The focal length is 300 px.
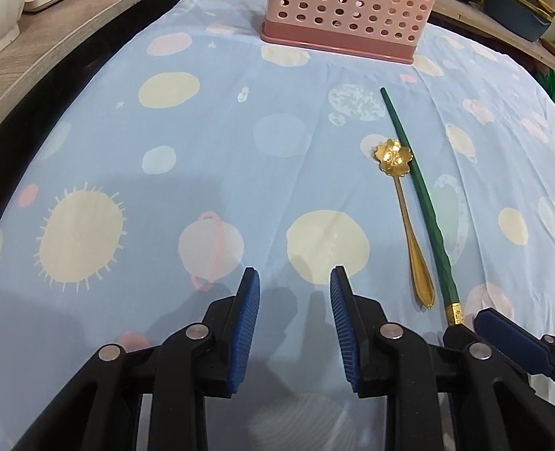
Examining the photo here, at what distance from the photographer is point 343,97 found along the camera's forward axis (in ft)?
0.76

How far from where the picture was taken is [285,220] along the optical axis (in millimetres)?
169

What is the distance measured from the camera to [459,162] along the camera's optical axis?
20.8 cm

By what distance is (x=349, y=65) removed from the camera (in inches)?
10.35

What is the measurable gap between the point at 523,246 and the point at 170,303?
0.24 meters

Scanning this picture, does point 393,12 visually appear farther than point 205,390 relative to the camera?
Yes

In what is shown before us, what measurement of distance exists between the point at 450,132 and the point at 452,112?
0.129 feet

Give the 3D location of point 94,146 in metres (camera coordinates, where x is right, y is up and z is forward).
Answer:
(-0.134, 0.054, 0.183)

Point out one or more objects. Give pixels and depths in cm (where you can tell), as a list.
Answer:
- dark bowl [516, 8]: 43.1 cm
- wooden counter [2, 66]
- spoon [405, 216]: 17.8 cm

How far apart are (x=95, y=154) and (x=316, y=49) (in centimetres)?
23.8

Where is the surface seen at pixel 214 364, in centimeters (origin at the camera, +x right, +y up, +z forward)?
(-1.7, -3.7, 7.3)

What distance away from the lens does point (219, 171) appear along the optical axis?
18.1 centimetres

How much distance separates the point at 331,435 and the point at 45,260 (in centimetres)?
17.9

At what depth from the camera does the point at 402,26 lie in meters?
0.26

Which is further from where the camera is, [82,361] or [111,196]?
[111,196]

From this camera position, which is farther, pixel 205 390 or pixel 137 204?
pixel 137 204

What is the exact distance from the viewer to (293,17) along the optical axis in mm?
250

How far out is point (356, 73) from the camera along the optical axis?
0.26m
